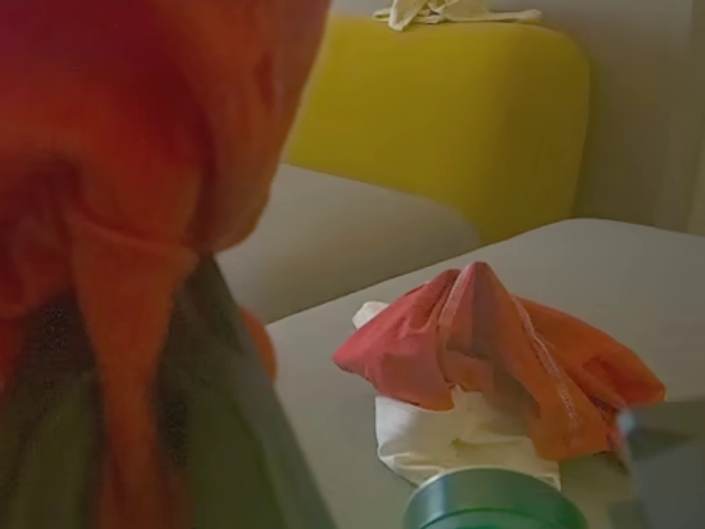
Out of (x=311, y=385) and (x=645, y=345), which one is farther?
(x=645, y=345)

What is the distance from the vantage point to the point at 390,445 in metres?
0.574

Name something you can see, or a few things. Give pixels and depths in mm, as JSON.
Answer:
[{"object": "yellow sofa", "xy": [440, 108], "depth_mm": 1392}]

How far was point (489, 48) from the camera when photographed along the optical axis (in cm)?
136.4

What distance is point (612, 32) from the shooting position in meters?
1.482

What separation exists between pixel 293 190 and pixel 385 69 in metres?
0.331

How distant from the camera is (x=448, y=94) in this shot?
138.4cm

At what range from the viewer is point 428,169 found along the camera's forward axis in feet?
4.647

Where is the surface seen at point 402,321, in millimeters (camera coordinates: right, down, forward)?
(32, 39, 575)

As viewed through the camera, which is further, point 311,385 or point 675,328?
point 675,328

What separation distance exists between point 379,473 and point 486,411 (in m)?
0.092

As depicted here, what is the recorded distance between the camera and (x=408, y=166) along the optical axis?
1435 millimetres

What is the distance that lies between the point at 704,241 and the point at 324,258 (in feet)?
1.835

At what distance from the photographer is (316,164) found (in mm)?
1543

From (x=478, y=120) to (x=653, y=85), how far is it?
34.1 cm

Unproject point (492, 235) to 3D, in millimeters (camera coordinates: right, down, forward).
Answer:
(232, -55, 1396)

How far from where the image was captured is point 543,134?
1.404 meters
